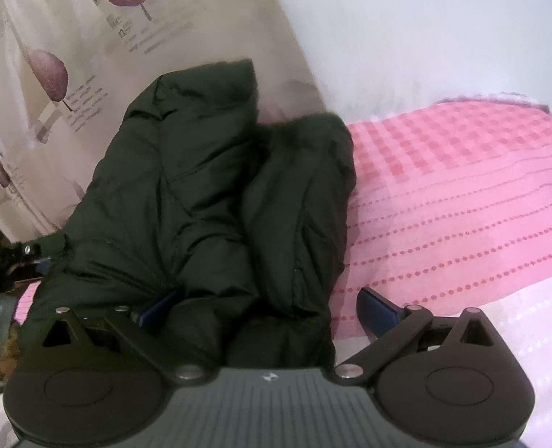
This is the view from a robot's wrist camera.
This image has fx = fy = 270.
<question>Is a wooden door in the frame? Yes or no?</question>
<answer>No</answer>
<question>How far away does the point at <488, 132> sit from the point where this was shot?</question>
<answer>207 millimeters</answer>
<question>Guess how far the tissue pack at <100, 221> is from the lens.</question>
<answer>There isn't a tissue pack in this view.</answer>
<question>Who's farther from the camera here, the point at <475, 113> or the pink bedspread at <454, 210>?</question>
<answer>The point at <475, 113></answer>
